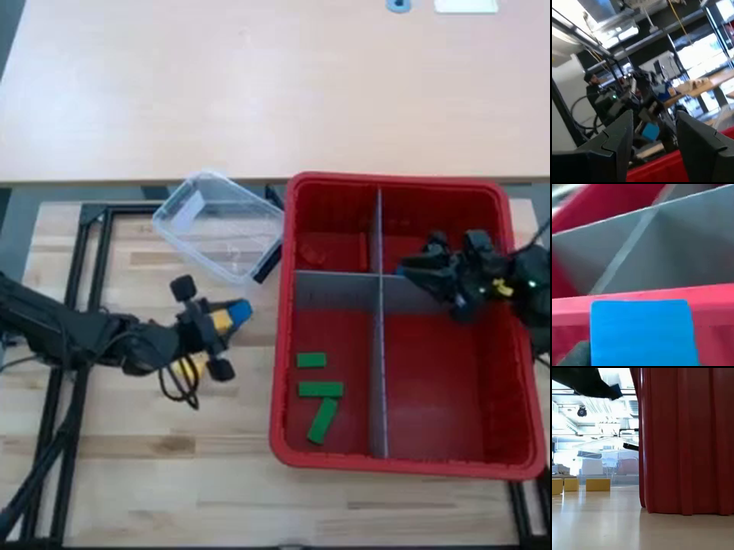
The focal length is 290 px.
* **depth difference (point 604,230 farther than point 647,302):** 29.8 centimetres
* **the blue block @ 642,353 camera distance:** 7.9 centimetres
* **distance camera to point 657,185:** 57.6 centimetres
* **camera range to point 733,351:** 18.4 centimetres
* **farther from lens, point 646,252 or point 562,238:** point 562,238
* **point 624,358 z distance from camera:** 7.8 centimetres
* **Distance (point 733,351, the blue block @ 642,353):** 12.2 centimetres
